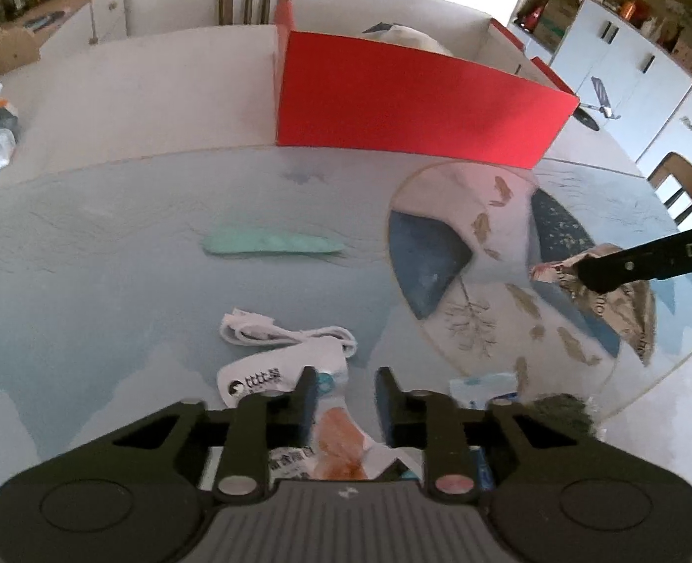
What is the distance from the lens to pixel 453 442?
73mm

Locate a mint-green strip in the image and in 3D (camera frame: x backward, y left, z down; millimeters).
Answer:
(271, 244), at (-237, 48, -24)

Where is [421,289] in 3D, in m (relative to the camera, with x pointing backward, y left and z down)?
(-0.248, -0.051, 0.006)

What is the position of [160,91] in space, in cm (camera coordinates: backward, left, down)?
(-31.8, 19.7, -20.1)

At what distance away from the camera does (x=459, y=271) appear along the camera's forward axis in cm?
26.4

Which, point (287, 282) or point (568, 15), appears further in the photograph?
point (568, 15)

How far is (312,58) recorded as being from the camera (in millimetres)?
226

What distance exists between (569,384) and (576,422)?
0.127 feet

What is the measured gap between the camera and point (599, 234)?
1.106 feet

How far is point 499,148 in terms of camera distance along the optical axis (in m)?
0.329

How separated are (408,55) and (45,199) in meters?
0.310

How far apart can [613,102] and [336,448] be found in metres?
2.534

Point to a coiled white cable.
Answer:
(286,333)

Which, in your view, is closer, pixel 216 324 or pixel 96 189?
pixel 216 324

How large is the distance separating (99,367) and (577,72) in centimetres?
280.8

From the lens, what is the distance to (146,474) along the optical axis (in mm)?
56

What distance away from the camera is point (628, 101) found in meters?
1.534

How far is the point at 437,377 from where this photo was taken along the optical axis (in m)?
0.216
